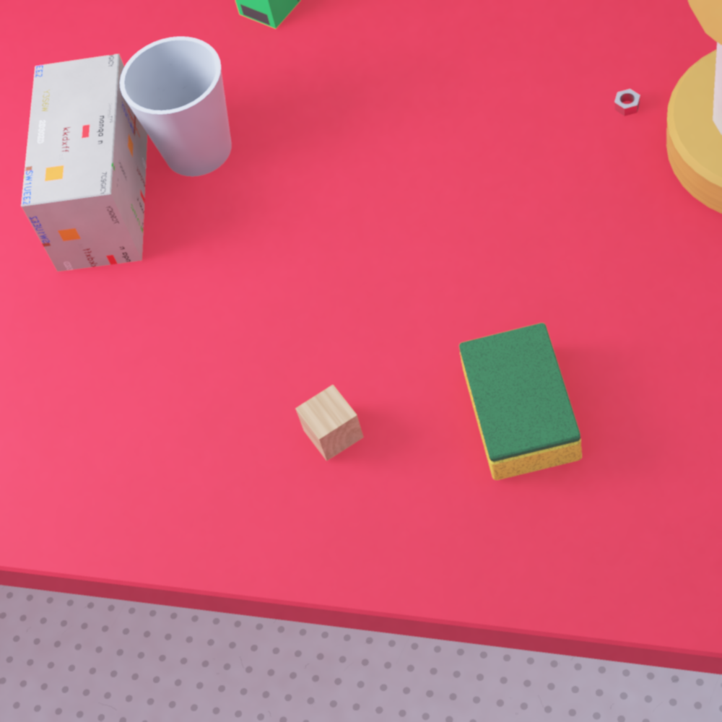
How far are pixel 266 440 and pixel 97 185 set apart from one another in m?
0.207

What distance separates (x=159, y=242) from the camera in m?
1.072

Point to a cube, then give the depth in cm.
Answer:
(330, 422), 93.7 cm

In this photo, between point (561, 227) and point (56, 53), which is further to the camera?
point (56, 53)

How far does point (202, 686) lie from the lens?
5.421 feet

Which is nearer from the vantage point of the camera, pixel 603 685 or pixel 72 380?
pixel 72 380

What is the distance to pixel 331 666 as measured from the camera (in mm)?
1642

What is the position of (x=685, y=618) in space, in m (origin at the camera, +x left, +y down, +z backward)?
(-0.185, 0.147, -0.863)

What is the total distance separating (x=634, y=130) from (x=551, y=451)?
0.274 meters

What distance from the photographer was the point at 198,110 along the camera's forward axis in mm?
1036

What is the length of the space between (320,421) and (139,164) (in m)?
0.272

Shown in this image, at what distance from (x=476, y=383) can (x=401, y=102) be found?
10.68 inches

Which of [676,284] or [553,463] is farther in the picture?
[676,284]

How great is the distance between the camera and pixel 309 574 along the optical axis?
36.00 inches

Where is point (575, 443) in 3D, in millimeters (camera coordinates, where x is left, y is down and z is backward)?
(-129, 50, -908)

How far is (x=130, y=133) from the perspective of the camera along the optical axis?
3.528 ft

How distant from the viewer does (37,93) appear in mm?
1062

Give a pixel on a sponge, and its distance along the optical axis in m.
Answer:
[520, 401], 0.921 m

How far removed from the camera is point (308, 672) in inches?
64.65
